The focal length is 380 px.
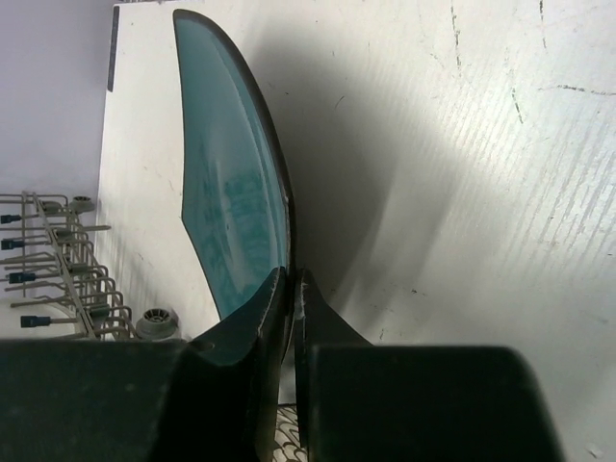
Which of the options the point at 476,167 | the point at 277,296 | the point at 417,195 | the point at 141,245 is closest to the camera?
the point at 277,296

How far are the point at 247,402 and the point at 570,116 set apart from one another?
0.126m

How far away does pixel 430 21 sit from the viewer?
5.96 inches

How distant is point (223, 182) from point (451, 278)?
0.460 ft

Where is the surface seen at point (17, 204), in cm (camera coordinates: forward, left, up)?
(55.8, 43.5, 4.8)

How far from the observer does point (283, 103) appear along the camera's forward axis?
0.228 metres

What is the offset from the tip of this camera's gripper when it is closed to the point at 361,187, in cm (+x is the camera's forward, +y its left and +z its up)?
(3.3, -3.2, 4.0)

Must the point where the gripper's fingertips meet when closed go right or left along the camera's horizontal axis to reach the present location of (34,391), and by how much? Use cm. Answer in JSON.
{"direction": "left", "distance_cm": 1.7}

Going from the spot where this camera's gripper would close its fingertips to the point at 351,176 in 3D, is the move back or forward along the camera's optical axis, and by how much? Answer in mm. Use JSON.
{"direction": "forward", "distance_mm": 38}

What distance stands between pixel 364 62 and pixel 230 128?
7.7 centimetres

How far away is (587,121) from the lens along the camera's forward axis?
11.3 cm

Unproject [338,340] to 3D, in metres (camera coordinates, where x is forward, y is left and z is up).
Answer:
(0.079, -0.006, -0.022)

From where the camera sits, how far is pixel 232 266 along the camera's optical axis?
0.779 ft

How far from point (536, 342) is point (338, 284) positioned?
0.311 feet

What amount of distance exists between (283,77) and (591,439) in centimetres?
21.9

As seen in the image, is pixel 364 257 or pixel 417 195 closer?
pixel 417 195

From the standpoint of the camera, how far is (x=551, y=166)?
120 mm

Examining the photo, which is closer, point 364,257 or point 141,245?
point 364,257

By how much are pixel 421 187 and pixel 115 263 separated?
1.653 feet

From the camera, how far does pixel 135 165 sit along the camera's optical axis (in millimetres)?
457

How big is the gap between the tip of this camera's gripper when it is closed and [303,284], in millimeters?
28

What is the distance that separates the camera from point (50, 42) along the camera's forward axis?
501 millimetres

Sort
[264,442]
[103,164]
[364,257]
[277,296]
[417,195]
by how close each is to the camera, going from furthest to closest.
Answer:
[103,164] > [364,257] > [417,195] > [277,296] > [264,442]

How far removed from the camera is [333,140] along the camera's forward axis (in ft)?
0.644

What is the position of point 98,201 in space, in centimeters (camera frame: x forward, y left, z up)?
(60.2, 33.7, 5.6)

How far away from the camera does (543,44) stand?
121 mm

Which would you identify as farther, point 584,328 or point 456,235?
point 456,235
